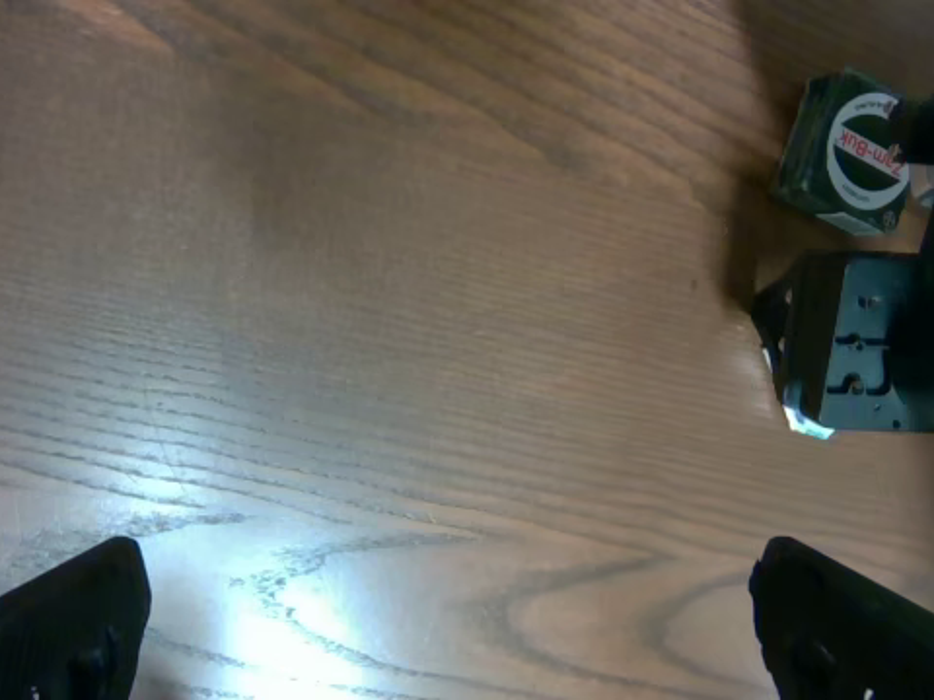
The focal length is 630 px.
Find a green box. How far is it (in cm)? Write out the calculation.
Pixel: (843, 181)
Endpoints: (829, 221), (877, 82)
Apparent size = sqrt((877 - 829)^2 + (221 - 82)^2) = 147 px
Real size ≈ 6.9 cm
Distance from the camera = focal length * real size / apparent size = 630 * 6.9 / 147 = 29.6 cm
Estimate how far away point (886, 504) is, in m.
0.377
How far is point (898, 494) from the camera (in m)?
0.378
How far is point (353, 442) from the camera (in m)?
0.286
